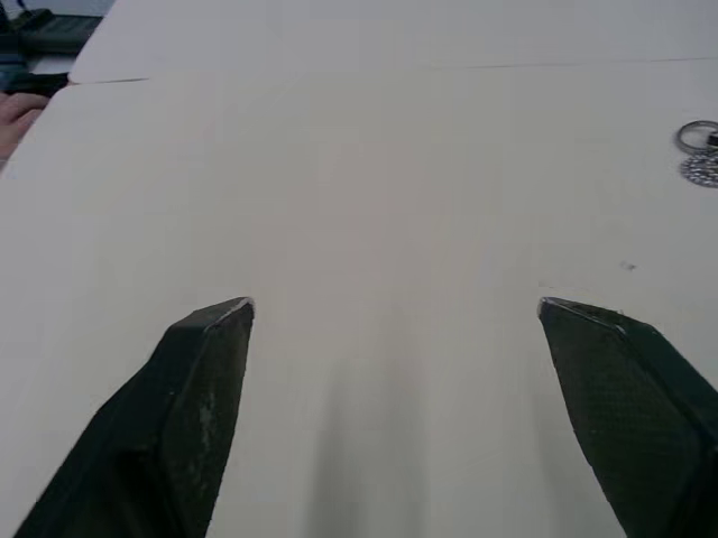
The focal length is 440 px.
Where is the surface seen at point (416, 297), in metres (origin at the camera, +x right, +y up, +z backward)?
(0.024, -0.011, -0.180)

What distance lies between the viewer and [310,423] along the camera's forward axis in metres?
0.155

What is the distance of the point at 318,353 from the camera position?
6.70 inches

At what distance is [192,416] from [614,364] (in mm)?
68

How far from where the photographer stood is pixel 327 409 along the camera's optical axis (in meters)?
0.158

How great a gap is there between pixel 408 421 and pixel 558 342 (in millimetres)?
75

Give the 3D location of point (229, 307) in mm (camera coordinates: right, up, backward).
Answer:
(-26, -8, -90)

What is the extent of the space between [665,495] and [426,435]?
0.093 meters

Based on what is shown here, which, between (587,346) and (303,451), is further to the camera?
(303,451)

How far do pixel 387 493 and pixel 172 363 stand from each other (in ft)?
0.334

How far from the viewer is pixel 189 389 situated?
6.3cm

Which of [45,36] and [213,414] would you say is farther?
[45,36]

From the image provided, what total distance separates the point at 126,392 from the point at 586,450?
0.079 m

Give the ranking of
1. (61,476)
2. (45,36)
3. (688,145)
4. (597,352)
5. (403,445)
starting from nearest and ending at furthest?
1. (61,476)
2. (597,352)
3. (403,445)
4. (688,145)
5. (45,36)

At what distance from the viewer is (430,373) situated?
0.161 meters

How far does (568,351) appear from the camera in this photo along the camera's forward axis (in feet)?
0.289

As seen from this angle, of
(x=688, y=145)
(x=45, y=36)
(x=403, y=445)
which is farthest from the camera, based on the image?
(x=45, y=36)

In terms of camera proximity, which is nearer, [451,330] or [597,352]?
[597,352]

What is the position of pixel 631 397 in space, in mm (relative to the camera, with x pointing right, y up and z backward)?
(44, -20, -69)

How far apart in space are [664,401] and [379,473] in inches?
4.03

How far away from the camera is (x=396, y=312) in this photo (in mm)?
178

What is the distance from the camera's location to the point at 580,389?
0.084 m

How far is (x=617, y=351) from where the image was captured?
7.2 centimetres
